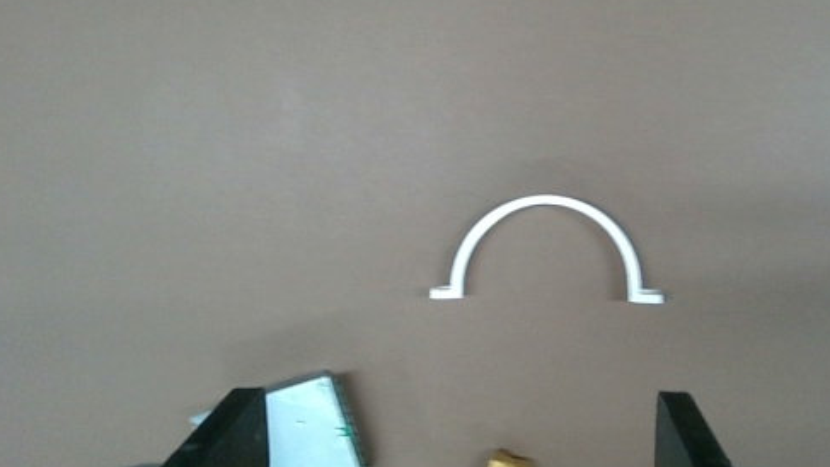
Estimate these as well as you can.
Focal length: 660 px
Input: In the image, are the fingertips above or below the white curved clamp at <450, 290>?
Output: below
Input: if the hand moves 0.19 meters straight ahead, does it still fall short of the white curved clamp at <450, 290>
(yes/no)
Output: yes
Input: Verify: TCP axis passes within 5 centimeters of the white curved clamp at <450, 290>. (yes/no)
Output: no
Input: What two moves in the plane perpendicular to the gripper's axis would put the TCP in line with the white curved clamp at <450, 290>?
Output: 0.036 meters to the left, 0.071 meters down
